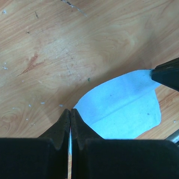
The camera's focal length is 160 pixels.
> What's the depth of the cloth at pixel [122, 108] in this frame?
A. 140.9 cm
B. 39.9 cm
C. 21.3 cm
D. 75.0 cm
C. 21.3 cm
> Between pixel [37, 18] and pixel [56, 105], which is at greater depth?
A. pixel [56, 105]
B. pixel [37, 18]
A. pixel [56, 105]
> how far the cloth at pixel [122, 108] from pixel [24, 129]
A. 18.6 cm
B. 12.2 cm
B. 12.2 cm
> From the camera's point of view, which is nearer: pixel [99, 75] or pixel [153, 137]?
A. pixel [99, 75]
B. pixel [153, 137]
A. pixel [99, 75]
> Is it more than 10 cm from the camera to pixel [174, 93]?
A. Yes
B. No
A. Yes
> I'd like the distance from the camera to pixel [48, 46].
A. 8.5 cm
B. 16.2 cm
B. 16.2 cm
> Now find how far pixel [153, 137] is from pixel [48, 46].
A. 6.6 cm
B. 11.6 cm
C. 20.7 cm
C. 20.7 cm
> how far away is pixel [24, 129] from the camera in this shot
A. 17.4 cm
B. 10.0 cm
A. 17.4 cm
